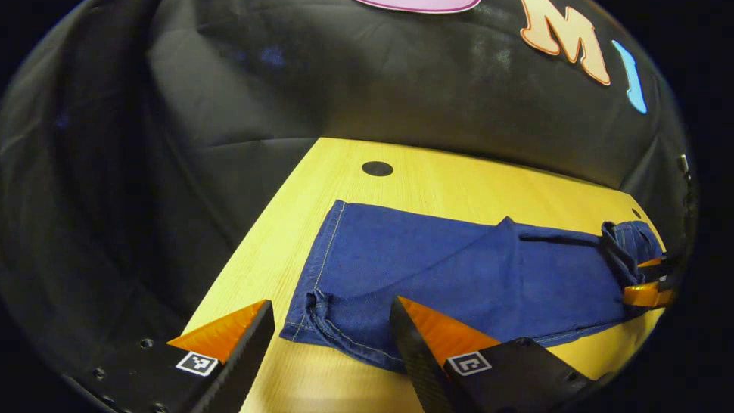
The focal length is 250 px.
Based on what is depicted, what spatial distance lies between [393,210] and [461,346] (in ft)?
0.762

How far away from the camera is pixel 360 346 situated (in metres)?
0.158

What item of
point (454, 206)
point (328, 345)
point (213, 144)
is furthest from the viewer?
point (213, 144)

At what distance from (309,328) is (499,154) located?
53.7 centimetres

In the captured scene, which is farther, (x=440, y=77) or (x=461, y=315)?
(x=440, y=77)

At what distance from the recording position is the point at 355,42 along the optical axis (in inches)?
14.15

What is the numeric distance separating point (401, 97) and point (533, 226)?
1.157 feet

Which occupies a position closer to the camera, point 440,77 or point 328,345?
point 328,345

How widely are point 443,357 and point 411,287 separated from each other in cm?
12.8

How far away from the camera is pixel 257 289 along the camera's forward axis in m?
0.198

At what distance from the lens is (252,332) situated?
99 mm

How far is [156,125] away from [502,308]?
0.776m

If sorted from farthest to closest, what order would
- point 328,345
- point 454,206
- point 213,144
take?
point 213,144, point 454,206, point 328,345

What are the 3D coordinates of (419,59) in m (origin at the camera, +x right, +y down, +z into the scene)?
(0.110, -0.312, 0.372)

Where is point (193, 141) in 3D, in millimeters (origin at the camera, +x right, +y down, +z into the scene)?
(-429, -188, 473)

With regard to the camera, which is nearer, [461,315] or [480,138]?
[461,315]

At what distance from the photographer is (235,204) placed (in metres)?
0.597

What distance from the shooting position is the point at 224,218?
625mm

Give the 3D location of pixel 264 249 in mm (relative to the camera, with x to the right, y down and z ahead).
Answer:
(-110, 54, 241)

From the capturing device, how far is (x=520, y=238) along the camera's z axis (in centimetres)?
26.4

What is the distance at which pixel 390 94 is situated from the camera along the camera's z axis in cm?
43.2

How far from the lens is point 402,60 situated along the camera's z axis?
0.378m

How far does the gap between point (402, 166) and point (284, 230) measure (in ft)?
0.855
